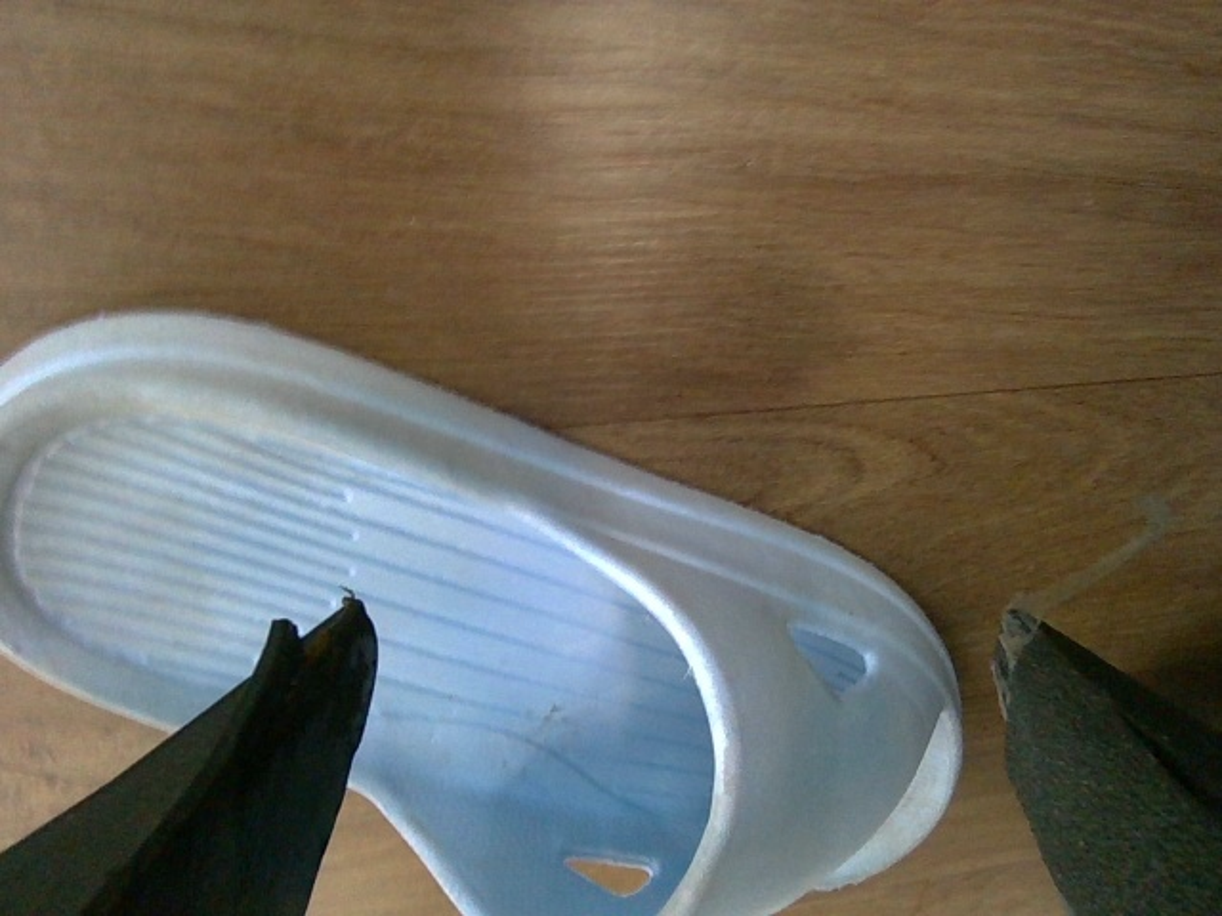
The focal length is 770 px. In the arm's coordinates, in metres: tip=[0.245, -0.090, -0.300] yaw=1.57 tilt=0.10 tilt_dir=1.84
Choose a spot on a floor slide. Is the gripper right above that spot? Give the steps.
Floor slide: at (476, 573)
Spot straight below the gripper: (626, 436)
Gap right in the picture ≈ -0.030 m
Gap up in the picture ≈ -0.024 m
Picture right, in the arm's axes = (cos(yaw), sin(yaw)) = (cos(1.57), sin(1.57)) = (0.001, 1.000)
Picture up, in the arm's axes = (-sin(yaw), cos(yaw)) = (-1.000, 0.001)
Move = gap right × picture right + gap up × picture up = -0.030 × (0.001, 1.000) + (-0.024) × (-1.000, 0.001) = (0.024, -0.030) m
Goal = tip + move = (0.245, -0.090) + (0.024, -0.030) = (0.269, -0.120) m
Distance to move = √(0.024² + (-0.030)²) = 0.038 m
Lined up (within 0.02 m)? 0.038 ≥ 0.02, so no
